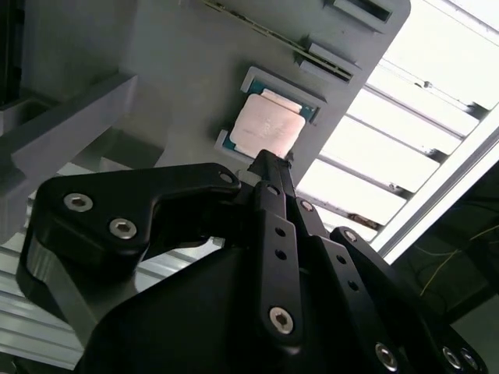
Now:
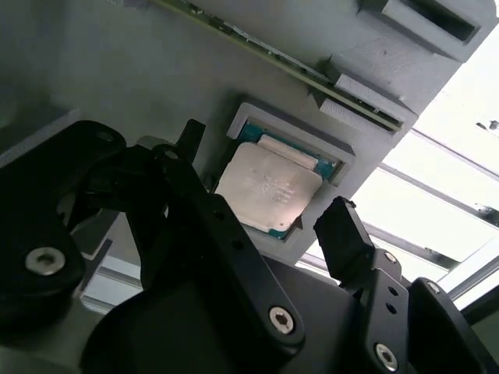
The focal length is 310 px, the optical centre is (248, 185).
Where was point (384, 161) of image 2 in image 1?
[350, 111]
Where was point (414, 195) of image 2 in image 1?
[374, 137]
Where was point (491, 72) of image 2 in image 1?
[417, 45]
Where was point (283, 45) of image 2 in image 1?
[277, 28]
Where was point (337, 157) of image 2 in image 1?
[315, 104]
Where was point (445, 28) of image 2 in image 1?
[374, 14]
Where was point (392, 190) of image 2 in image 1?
[358, 134]
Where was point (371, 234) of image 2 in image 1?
[346, 171]
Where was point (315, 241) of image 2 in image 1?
[304, 177]
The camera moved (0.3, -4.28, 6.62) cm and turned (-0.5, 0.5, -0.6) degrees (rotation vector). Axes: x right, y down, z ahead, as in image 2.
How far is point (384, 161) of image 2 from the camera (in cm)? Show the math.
Same point in image 1: (350, 111)
Lens distortion: small
With the camera's turn undone = (350, 111) rotated by (0.5, -0.5, 0.6) degrees = (348, 109)
Parallax in y = 109 - 161 = -52 px
Pixels from centre = 109 - 185 = -76 px
Depth = (focal length * move down - pixels from centre * move ahead) / parallax = (310 * (-4.28) - (-76) * 6.62) / (-52) = (-1326.8 - (-503.12)) / (-52) = -823.68 / (-52) = 15.8 cm
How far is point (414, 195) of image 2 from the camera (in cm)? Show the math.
Same point in image 1: (374, 137)
Lens distortion: small
With the camera's turn undone = (374, 137) rotated by (0.5, -0.5, 0.6) degrees = (372, 136)
Parallax in y = 136 - 195 = -59 px
Pixels from centre = 136 - 185 = -49 px
Depth = (focal length * move down - pixels from centre * move ahead) / parallax = (310 * (-4.28) - (-49) * 6.62) / (-59) = (-1326.8 - (-324.38)) / (-59) = -1002.42 / (-59) = 17.0 cm
